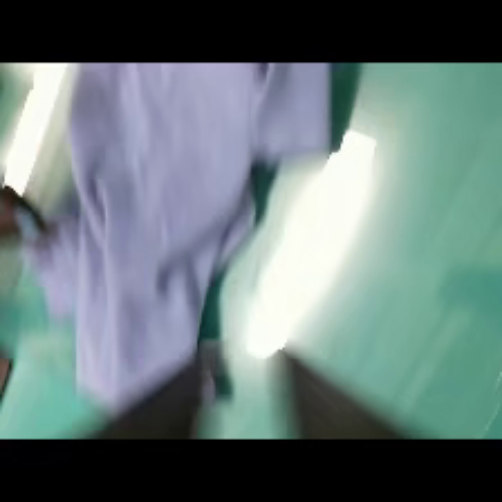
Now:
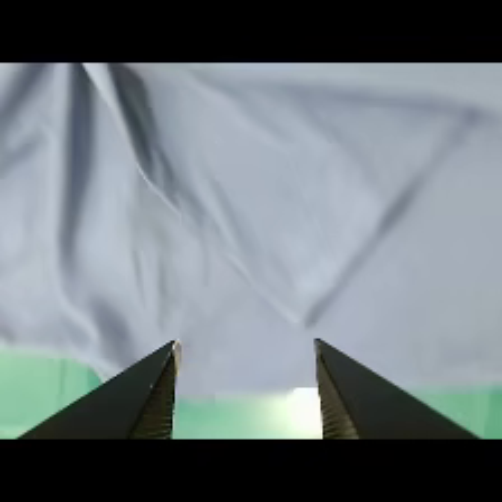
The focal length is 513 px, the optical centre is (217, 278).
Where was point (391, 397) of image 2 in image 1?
on the gripper
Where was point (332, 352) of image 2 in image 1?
on the gripper
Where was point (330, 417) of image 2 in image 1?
on the gripper
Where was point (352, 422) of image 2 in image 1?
on the gripper
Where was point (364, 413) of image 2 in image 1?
on the gripper
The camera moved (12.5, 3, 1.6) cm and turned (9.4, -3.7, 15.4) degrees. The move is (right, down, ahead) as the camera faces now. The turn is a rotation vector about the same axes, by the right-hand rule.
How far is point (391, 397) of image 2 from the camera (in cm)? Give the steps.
Match in image 1: it moves with the camera, so can't triangulate
Depth ≈ 11.9 cm
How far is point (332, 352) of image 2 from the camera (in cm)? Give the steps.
Match in image 1: it moves with the camera, so can't triangulate
Depth ≈ 15.2 cm
